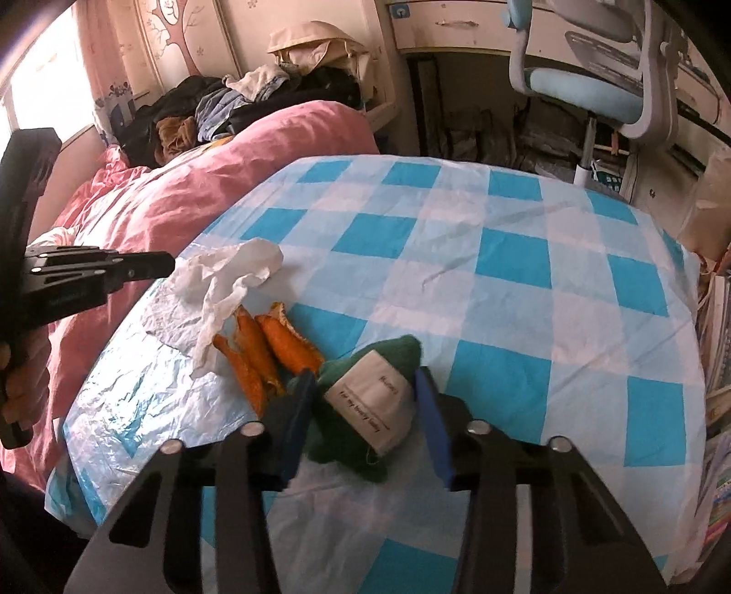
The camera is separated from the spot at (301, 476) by 12 cm.
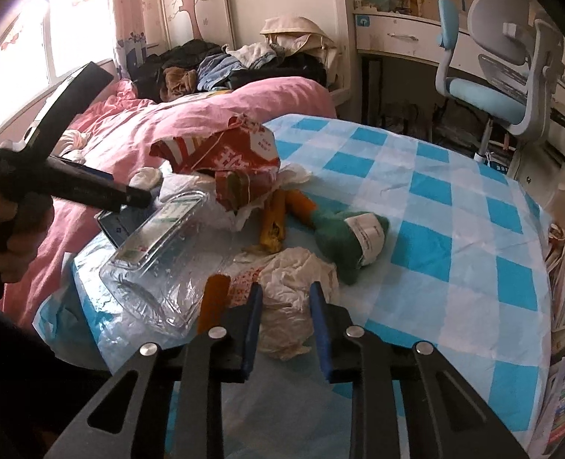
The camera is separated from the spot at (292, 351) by 11 cm.
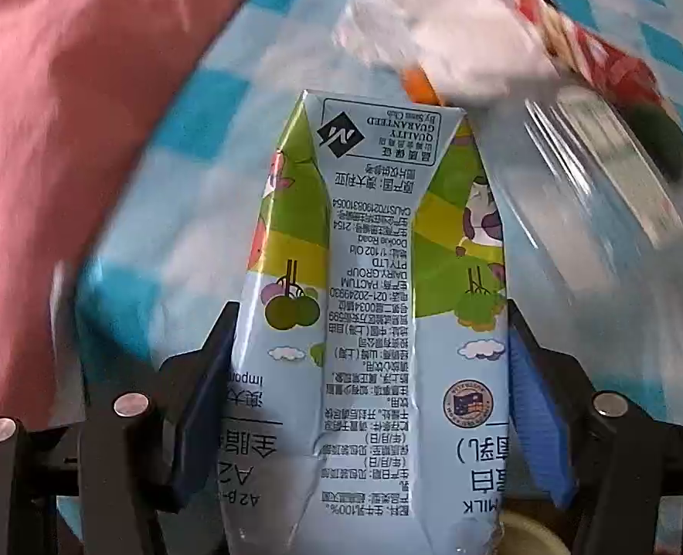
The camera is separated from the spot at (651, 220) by 15 cm.
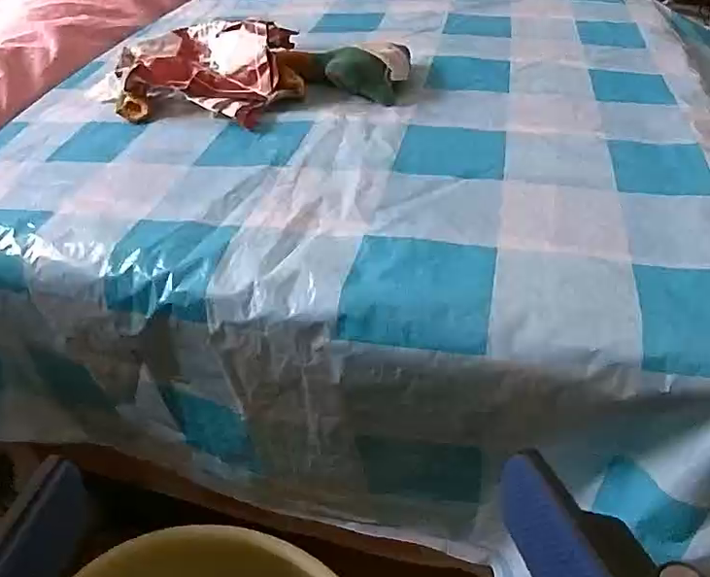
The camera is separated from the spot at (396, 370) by 22 cm.
